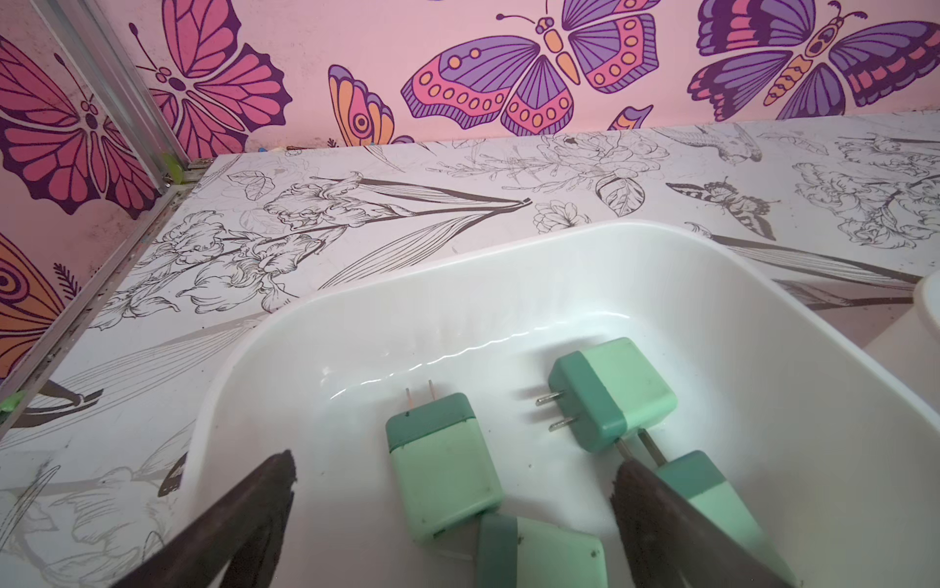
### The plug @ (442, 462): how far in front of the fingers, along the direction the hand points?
That'd be 1.3 in.

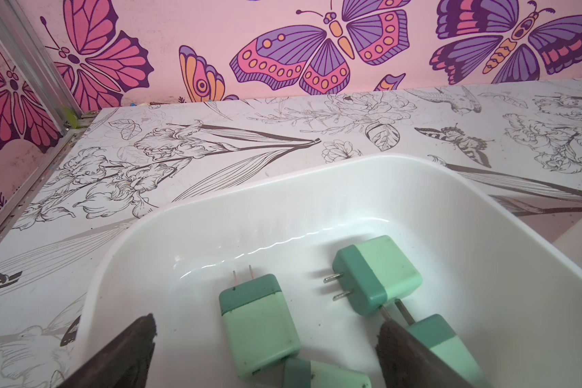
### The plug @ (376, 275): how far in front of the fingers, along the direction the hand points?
That'd be 2.2 in.

